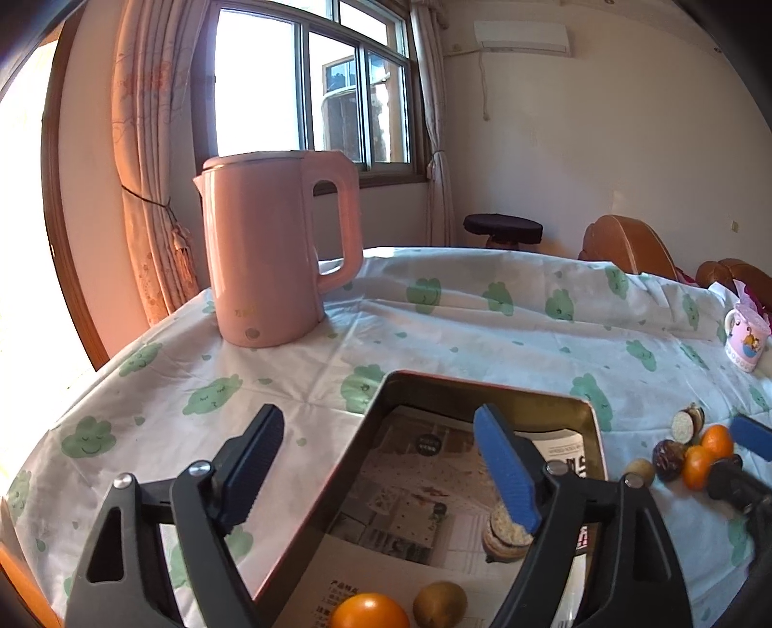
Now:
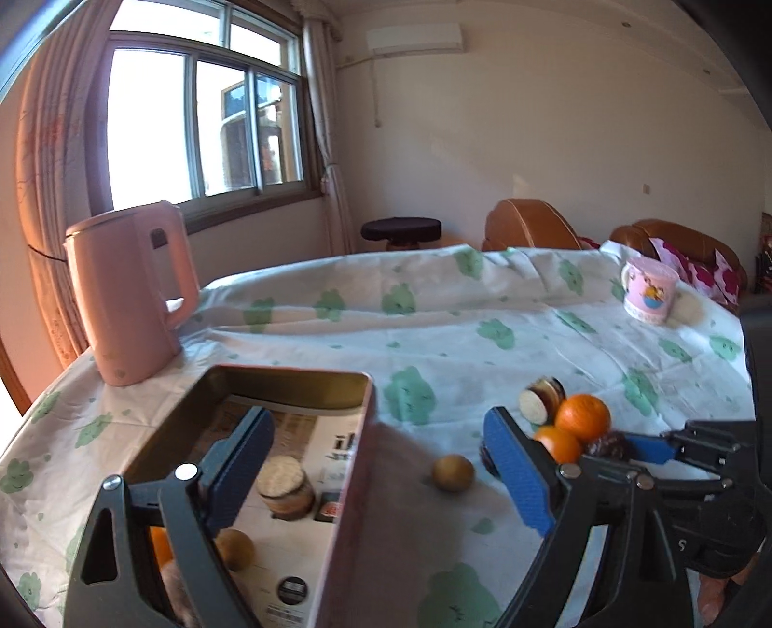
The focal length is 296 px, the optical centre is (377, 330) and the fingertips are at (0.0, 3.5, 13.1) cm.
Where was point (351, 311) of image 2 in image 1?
[520, 308]
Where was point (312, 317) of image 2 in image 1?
[484, 307]
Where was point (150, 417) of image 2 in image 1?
[304, 392]
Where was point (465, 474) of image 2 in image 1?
[651, 477]
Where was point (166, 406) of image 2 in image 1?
[326, 381]
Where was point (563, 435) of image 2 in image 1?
[708, 453]
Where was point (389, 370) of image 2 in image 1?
[571, 375]
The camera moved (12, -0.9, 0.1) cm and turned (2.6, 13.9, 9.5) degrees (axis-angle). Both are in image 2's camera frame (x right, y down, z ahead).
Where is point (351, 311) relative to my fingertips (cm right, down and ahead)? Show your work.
In image 1: (520, 308)
Lens distortion: too large to triangulate
Estimated depth ≈ 37.0 cm
Right of the camera = (x − centre x) × depth / focal length = (351 − 377) × 37.0 / 296 = -3.2 cm
Down from the camera = (y − centre y) × depth / focal length = (311 − 330) × 37.0 / 296 = -2.4 cm
Offset = (right, down, depth) − fingertips = (-3.2, -2.4, 37.0) − (0.0, 3.5, 13.1) = (-3.2, -5.9, 23.9) cm
Is that point where the fingertips would close? no
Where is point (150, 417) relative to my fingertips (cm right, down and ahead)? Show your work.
In image 1: (304, 392)
Lens distortion: too large to triangulate
Estimated depth ≈ 22.6 cm
Right of the camera ≈ -23.2 cm
Down from the camera ≈ 8.9 cm
Offset = (right, down, depth) − fingertips = (-23.2, 8.9, 22.6) − (0.0, 3.5, 13.1) = (-23.2, 5.4, 9.5) cm
Is that point where the fingertips would close? no
